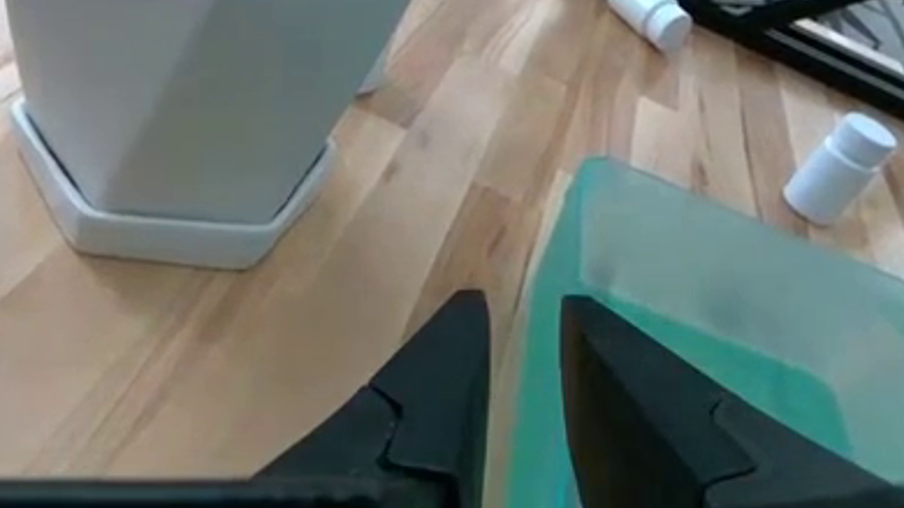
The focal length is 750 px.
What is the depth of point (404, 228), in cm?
36.5
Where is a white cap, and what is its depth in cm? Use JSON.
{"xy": [863, 140], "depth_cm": 46.8}
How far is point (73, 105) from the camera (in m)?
0.263
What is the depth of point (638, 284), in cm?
38.3
